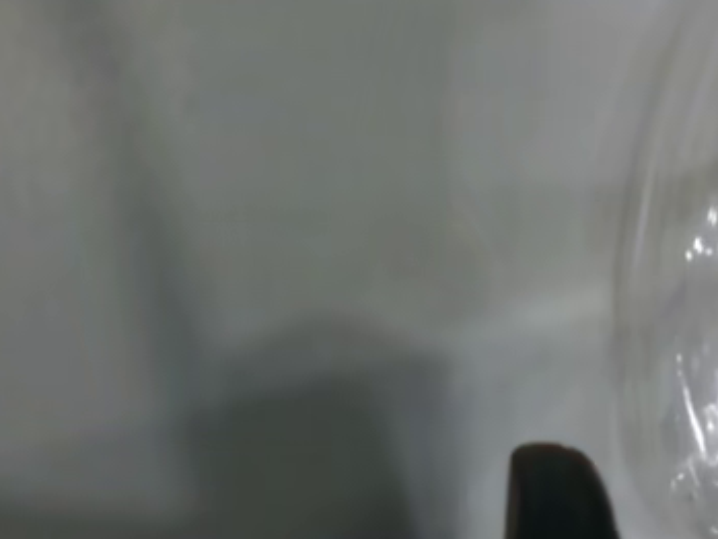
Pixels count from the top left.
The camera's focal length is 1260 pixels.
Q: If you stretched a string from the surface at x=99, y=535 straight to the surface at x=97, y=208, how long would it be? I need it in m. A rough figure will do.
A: About 0.03 meters, straight-line.
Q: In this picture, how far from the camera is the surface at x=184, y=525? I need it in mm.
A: About 111 millimeters.
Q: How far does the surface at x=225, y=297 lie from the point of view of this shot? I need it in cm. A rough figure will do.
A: Estimated at 11 centimeters.
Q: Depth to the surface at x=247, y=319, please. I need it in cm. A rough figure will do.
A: Looks like 11 centimeters.
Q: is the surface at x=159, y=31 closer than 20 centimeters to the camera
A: yes
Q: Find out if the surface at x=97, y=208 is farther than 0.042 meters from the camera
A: yes
